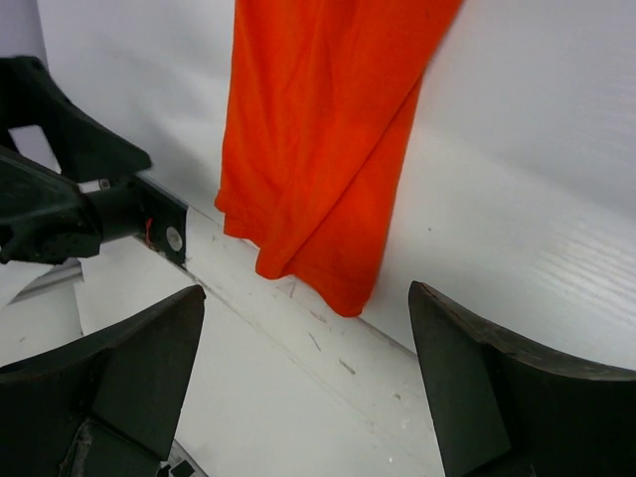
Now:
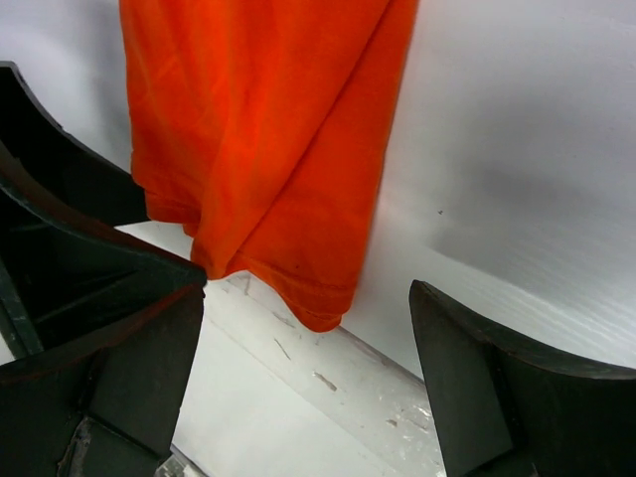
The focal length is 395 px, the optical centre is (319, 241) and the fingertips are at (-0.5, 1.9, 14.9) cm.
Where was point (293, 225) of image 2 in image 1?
[334, 238]
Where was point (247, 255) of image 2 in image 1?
[298, 261]
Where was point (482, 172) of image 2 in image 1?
[463, 199]
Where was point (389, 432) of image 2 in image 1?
[393, 406]
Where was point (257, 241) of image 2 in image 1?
[306, 251]
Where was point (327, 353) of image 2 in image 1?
[349, 342]
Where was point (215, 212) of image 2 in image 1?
[277, 230]
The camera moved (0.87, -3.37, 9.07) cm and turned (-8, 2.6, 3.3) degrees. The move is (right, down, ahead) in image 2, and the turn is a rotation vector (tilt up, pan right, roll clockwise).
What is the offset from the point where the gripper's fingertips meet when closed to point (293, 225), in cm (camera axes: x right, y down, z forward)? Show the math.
Match in image 1: (334, 238)
Lens distortion: small
Without the rotation = (334, 238) rotated by (8, -2.6, -3.3) degrees = (314, 182)
Parallax in y = 182 - 225 = -43 px
Pixels from centre = 182 - 241 = -59 px
Depth = (focal length * move down - pixels from centre * move ahead) / parallax = (395 * (-3.37) - (-59) * 9.07) / (-43) = (-1331.15 - (-535.13)) / (-43) = -796.02 / (-43) = 18.5 cm
Right of the camera = (x - centre x) * depth / focal length = (293 - 319) * 18.5 / 395 = -1.2 cm
Down from the camera = (y - centre y) * depth / focal length = (225 - 241) * 18.5 / 395 = -0.7 cm
Offset = (right, down, depth) - fingertips = (-1.2, -0.7, 18.5) - (-0.5, 1.9, 14.9) = (-0.7, -2.6, 3.6) cm
Would closing now pinch that exact spot? no
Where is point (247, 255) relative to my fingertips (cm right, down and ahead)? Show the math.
Match in image 1: (298, 261)
Lens distortion: small
Without the rotation = (298, 261) rotated by (8, -2.6, -3.3) degrees = (279, 207)
Parallax in y = 207 - 255 = -48 px
Pixels from centre = 207 - 241 = -34 px
Depth = (focal length * move down - pixels from centre * move ahead) / parallax = (395 * (-3.37) - (-34) * 9.07) / (-48) = (-1331.15 - (-308.38)) / (-48) = -1022.77 / (-48) = 21.3 cm
Right of the camera = (x - centre x) * depth / focal length = (247 - 319) * 21.3 / 395 = -3.9 cm
Down from the camera = (y - centre y) * depth / focal length = (255 - 241) * 21.3 / 395 = 0.8 cm
Offset = (right, down, depth) - fingertips = (-3.9, 0.8, 21.3) - (-0.5, 1.9, 14.9) = (-3.4, -1.1, 6.4) cm
Would closing now pinch that exact spot? no
